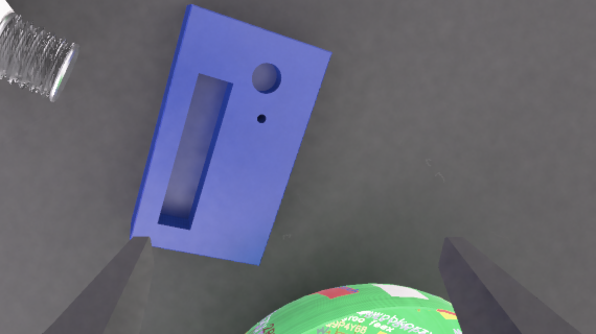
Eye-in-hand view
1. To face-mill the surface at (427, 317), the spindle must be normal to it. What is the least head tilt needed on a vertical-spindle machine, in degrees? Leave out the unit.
44
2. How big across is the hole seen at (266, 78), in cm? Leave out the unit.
1.3
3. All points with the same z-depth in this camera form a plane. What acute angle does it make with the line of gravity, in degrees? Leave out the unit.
66
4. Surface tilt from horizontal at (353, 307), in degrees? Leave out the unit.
89
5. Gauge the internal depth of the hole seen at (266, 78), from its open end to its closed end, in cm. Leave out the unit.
0.9
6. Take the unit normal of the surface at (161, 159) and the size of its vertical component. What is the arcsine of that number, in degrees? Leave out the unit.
90
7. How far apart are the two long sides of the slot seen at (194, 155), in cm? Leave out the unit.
1.6
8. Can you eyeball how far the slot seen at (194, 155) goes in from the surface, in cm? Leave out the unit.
1.3
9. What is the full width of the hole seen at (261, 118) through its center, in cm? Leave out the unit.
0.4
